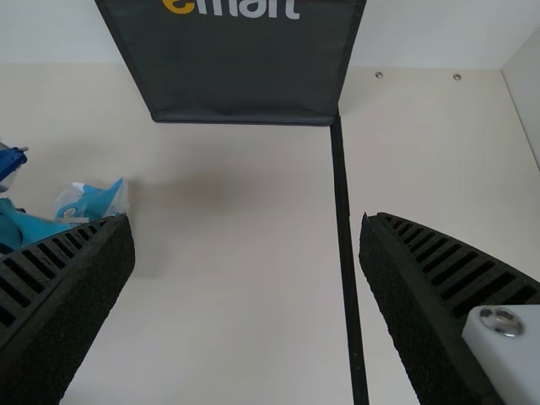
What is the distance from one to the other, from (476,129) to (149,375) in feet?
2.00

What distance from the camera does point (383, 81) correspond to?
1.934ft

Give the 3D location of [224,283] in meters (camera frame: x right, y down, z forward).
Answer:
(-0.060, 0.106, 0.431)

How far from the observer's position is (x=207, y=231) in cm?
46.1

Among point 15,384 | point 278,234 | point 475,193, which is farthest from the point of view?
point 475,193

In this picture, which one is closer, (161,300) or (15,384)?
(15,384)

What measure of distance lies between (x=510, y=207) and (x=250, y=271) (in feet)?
1.31

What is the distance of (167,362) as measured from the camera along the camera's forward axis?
39.0cm

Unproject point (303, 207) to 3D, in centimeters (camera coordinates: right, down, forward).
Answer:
(4.7, 0.7, 48.0)

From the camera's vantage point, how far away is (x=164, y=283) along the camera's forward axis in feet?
1.41

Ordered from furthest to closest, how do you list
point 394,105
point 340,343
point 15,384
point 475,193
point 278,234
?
point 394,105 > point 475,193 > point 278,234 > point 340,343 > point 15,384

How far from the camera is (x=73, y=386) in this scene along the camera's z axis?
37.7 centimetres

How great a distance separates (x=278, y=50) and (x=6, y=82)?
487mm

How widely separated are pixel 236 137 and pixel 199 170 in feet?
0.26

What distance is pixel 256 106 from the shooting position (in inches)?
20.11

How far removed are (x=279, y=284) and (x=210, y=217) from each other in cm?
13.5

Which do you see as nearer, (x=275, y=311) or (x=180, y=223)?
(x=275, y=311)

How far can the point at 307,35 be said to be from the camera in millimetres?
398

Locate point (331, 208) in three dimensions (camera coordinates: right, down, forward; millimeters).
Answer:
(87, 10, 481)

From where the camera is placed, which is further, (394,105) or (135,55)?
(394,105)

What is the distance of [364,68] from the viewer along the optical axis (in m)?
0.60

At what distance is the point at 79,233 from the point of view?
3.81 inches

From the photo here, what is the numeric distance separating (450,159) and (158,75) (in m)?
0.46
